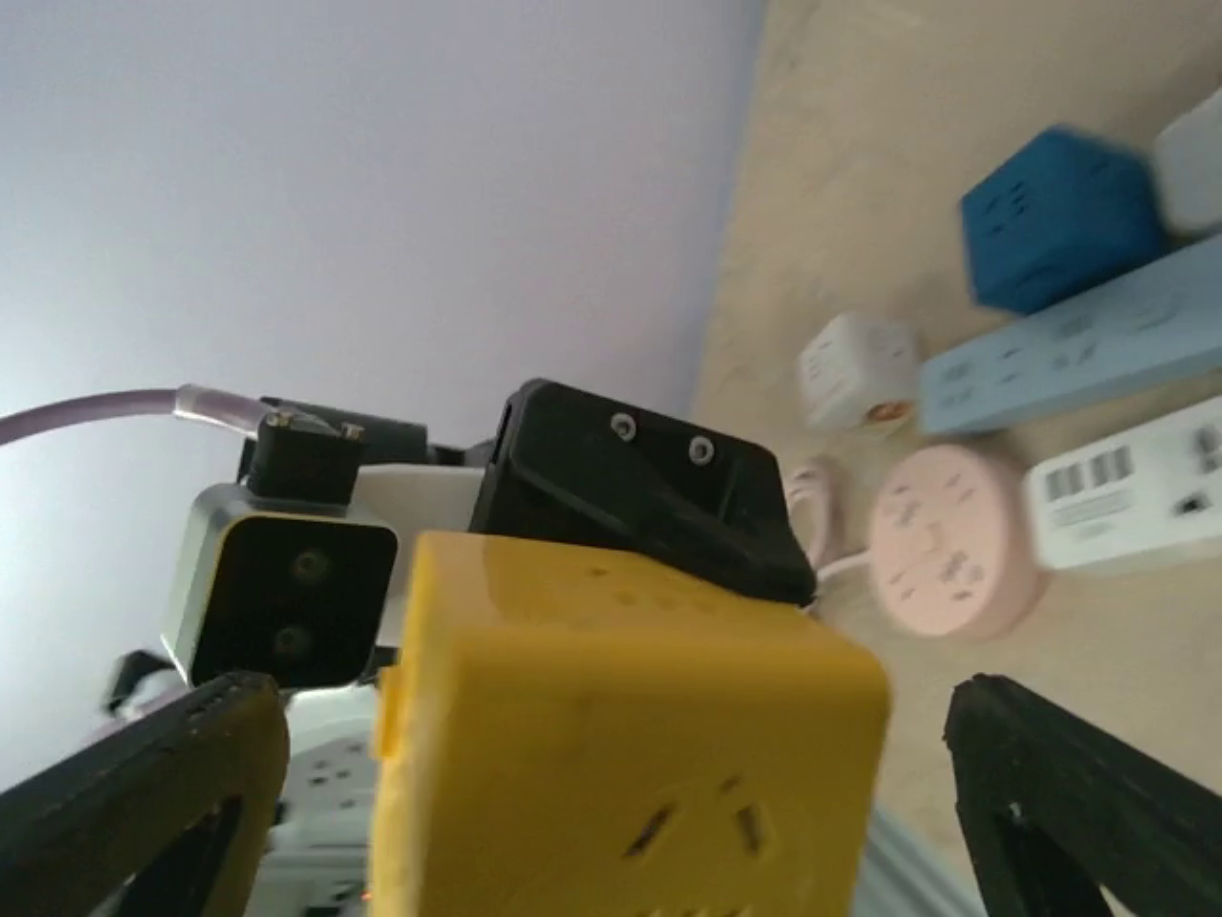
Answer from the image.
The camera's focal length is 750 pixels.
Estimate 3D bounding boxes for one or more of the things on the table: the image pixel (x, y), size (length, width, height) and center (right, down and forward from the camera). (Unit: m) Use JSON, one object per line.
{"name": "blue box", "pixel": [1072, 213], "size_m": [0.060, 0.056, 0.060], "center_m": [0.210, -0.102, 0.336]}

